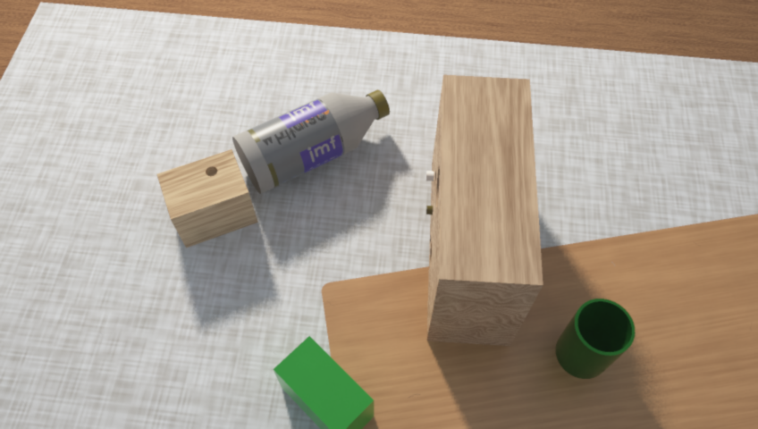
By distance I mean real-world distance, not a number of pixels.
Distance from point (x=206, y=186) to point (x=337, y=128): 5.6 inches
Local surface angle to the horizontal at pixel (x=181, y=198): 0°
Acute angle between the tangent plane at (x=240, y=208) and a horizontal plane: 90°
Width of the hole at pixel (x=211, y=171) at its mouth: 0.5 inches
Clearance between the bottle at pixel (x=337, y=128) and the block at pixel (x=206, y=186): 0.3 inches
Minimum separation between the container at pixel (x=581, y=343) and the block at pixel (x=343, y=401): 6.9 inches
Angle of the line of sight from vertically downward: 30°
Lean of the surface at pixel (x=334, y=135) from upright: 37°
